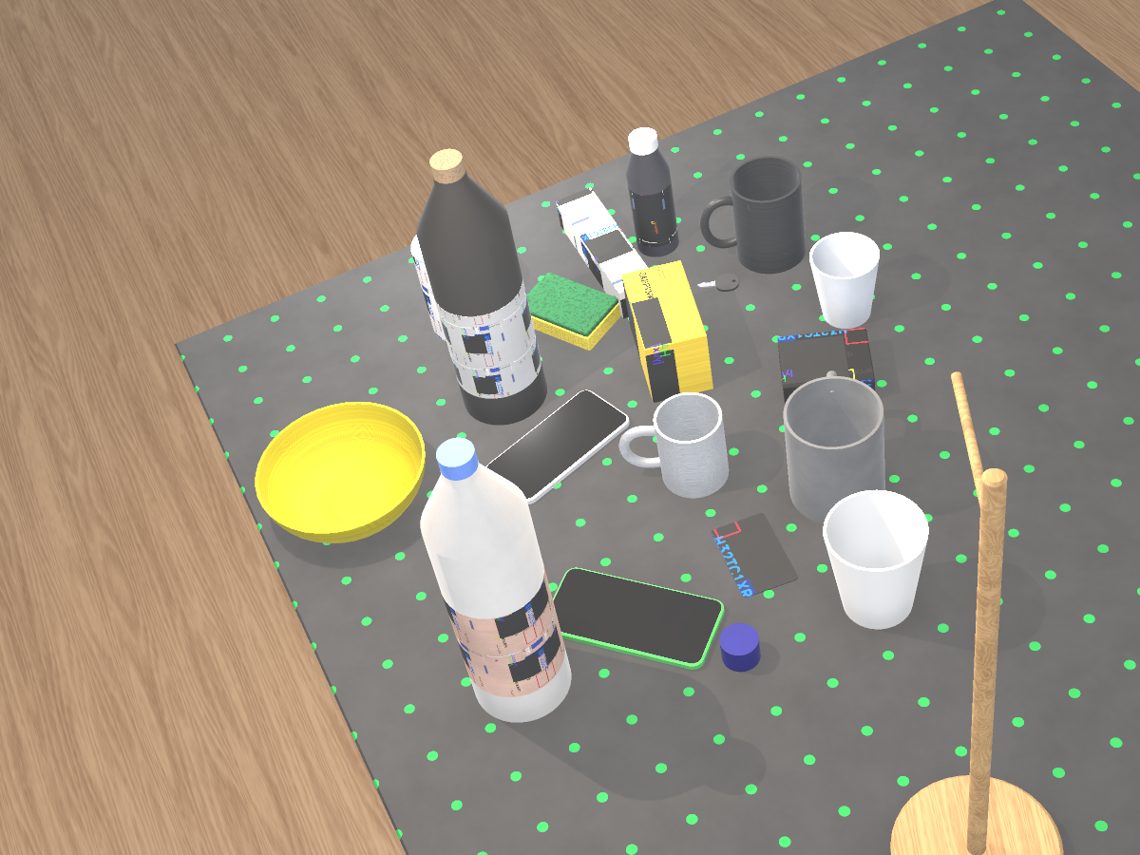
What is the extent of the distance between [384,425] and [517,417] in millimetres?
135

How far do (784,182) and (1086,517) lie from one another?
19.62 inches

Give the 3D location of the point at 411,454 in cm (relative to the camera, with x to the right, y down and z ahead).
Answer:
(-15.7, 2.7, 172.2)

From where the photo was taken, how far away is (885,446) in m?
1.67

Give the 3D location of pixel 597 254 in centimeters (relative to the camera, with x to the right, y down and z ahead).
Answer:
(2.9, -18.6, 186.4)

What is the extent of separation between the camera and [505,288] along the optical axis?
1.65 m

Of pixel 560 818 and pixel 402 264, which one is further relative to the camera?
pixel 402 264

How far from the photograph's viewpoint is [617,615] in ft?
5.17

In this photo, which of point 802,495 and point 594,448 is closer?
point 802,495

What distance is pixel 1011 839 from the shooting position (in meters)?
1.37

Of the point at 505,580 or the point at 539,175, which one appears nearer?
the point at 505,580

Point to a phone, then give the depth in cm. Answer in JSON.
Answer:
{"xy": [560, 445], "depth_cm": 172.7}

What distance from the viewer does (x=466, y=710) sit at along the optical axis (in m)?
1.54

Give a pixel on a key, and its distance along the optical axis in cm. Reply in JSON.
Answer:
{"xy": [723, 282], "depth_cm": 185.7}

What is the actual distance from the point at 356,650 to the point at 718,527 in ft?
1.17

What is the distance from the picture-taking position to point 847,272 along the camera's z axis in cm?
179.7

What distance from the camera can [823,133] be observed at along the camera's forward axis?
2005mm

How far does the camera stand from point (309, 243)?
325.0cm

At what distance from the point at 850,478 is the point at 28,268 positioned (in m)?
2.21
